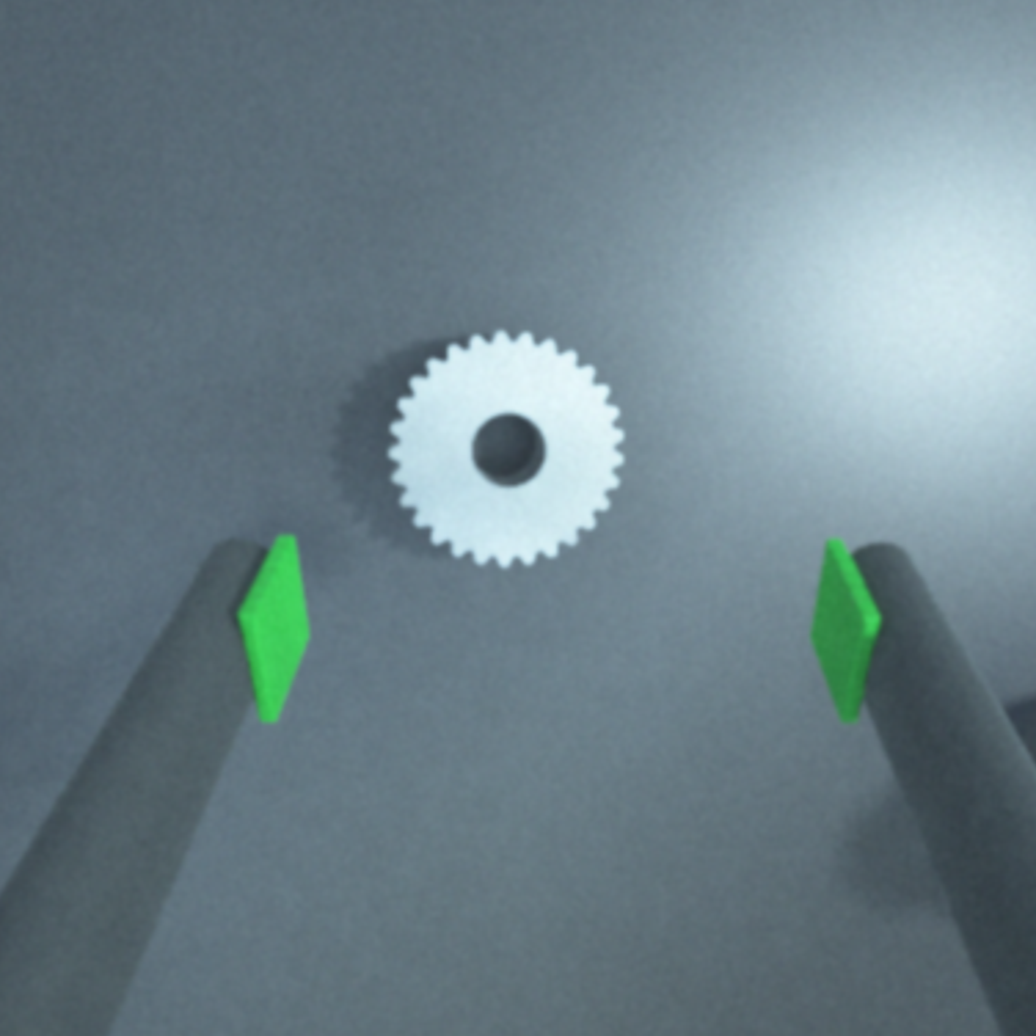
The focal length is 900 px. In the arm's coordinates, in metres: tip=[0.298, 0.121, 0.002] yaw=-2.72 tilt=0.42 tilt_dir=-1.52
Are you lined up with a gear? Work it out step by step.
Gear: at (530, 491)
Where the gripper would land: (503, 495)
Gap right in the picture ≈ 0.006 m
Gap up in the picture ≈ 0.001 m
Picture right, in the arm's axes = (cos(yaw), sin(yaw)) = (cos(-2.72), sin(-2.72)) = (-0.912, -0.409)
Picture up, in the arm's axes = (-sin(yaw), cos(yaw)) = (0.409, -0.912)
Move = gap right × picture right + gap up × picture up = 0.006 × (-0.912, -0.409) + 0.001 × (0.409, -0.912) = (-0.005, -0.003) m
Goal = tip + move = (0.298, 0.121) + (-0.005, -0.003) = (0.293, 0.118) m
Distance to move = √((-0.005)² + (-0.003)²) = 0.006 m
Lined up (within 0.02 m)? 0.006 < 0.02, so yes
